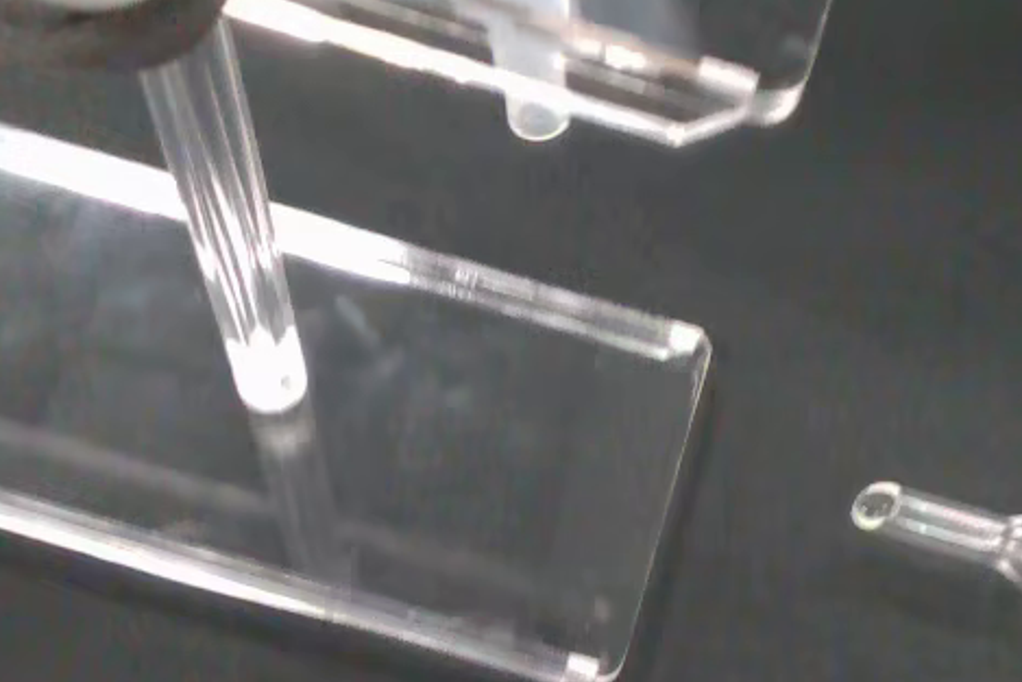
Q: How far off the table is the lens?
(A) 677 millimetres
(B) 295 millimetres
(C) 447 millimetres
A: B
